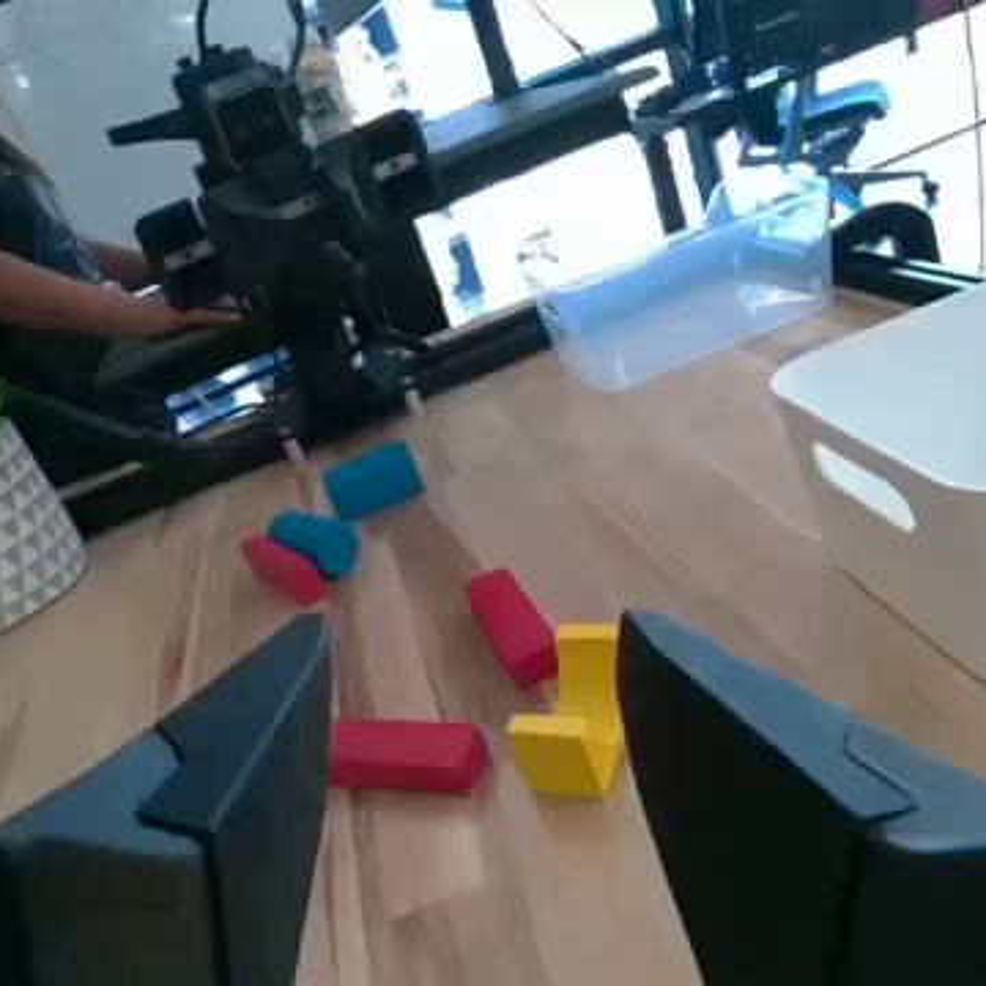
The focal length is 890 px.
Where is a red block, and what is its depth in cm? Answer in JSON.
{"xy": [393, 754], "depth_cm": 34.7}
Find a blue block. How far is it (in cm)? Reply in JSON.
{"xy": [313, 535], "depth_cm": 52.6}
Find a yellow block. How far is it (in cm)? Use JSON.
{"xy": [562, 749], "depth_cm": 30.4}
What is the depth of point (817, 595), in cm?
35.6
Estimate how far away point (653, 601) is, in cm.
39.2
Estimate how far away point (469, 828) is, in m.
0.315
